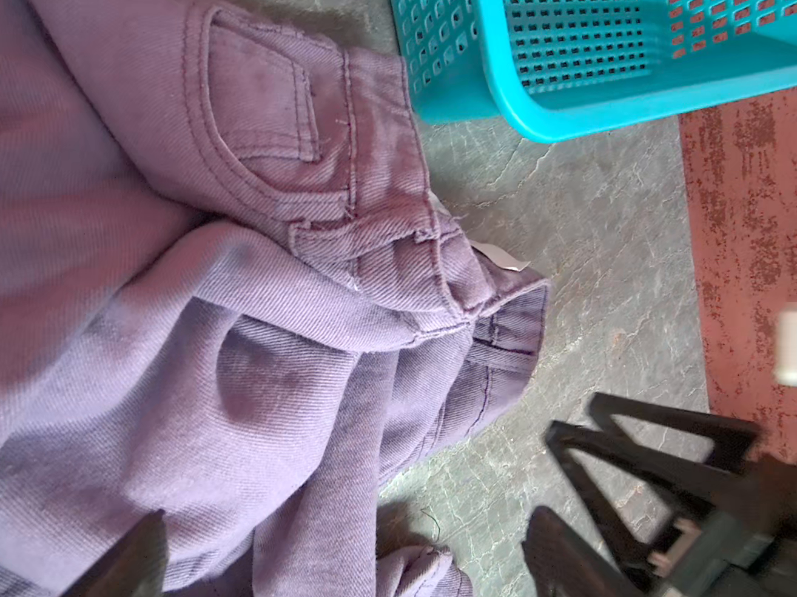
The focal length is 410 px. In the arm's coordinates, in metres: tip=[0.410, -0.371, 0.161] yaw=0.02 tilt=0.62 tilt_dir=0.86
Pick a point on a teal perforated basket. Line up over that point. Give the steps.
Teal perforated basket: at (584, 37)
Going straight down, the gripper lands at: (253, 423)
Offset right in the image ≈ 0.290 m
Offset up in the image ≈ 0.249 m
Image right, in the arm's axes = (cos(yaw), sin(yaw)) = (cos(0.02), sin(0.02)) = (1.000, 0.020)
Image up, in the arm's axes = (-sin(yaw), cos(yaw)) = (-0.020, 1.000)
Move = offset right · image right + offset up · image up = 0.290 · (1.000, 0.020) + 0.249 · (-0.020, 1.000) = (0.285, 0.255) m
New position = tip + move = (0.410, -0.371) + (0.285, 0.255) = (0.695, -0.116) m
Distance to move = √(0.285² + 0.255²) = 0.382 m
Lined up to begin with (within 0.02 m)? 0.382 ≥ 0.02, so no
